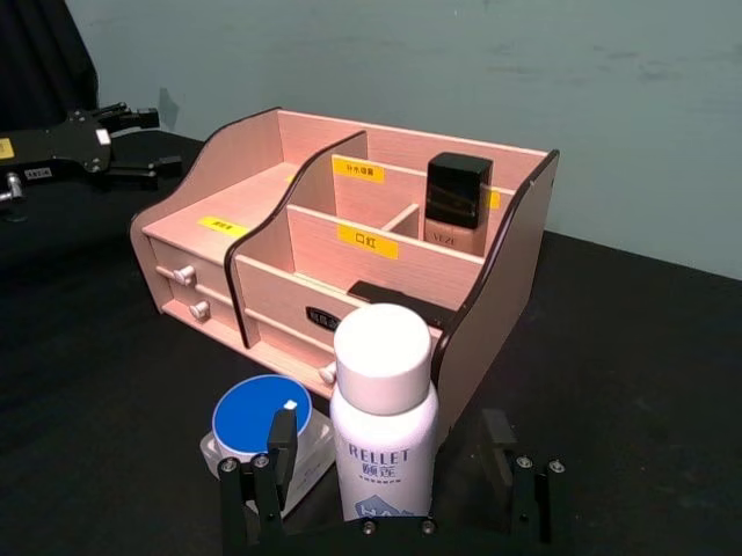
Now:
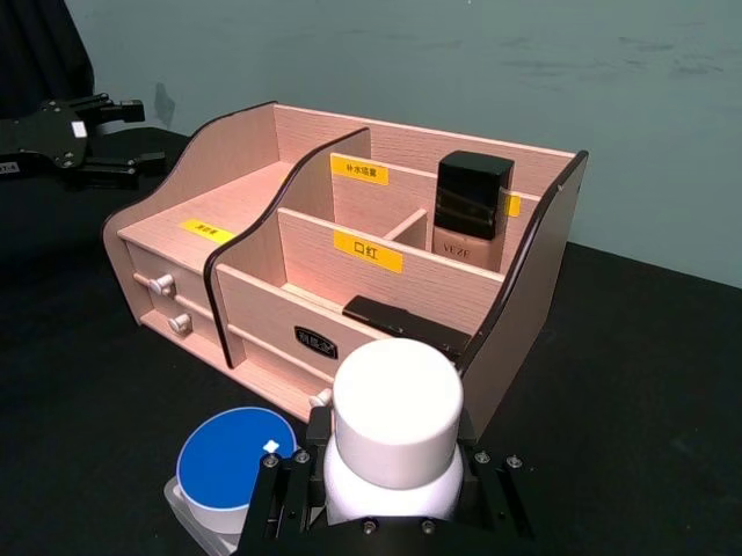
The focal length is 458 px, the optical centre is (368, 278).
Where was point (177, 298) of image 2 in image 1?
[198, 287]
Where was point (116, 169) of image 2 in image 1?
[138, 172]
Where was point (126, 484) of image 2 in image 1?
[163, 446]
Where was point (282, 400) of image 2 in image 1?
[295, 374]
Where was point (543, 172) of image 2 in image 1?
[518, 169]
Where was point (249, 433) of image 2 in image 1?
[273, 394]
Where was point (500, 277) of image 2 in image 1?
[481, 260]
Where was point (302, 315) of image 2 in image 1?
[312, 297]
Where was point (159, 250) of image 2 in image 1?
[181, 244]
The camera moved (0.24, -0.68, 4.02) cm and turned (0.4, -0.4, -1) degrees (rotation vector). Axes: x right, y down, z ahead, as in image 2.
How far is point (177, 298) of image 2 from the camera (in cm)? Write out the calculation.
In image 1: (198, 287)
Lens distortion: small
Corrected for the turn = (198, 287) rotated by (-0.4, 0.4, 1) degrees = (201, 287)
Parallax in x = 201 - 177 = 24 px
Pixels from centre = 201 - 368 = -167 px
Depth = (focal length * move right - pixels from centre * move ahead) / parallax = (458 * 0.24 - (-167) * 4.02) / 24 = (109.92 - (-671.34)) / 24 = 781.26 / 24 = 32.6 cm
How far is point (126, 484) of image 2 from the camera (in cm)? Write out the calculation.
In image 1: (163, 446)
Lens distortion: small
Corrected for the turn = (163, 446) rotated by (-0.4, 0.4, 1) degrees = (163, 446)
Parallax in y = 446 - 484 = -38 px
Pixels from centre = 446 - 278 = 168 px
Depth = (focal length * move down - pixels from centre * move ahead) / parallax = (458 * (-0.68) - 168 * 4.02) / (-38) = (-311.44 - 675.36) / (-38) = -986.8 / (-38) = 26.0 cm
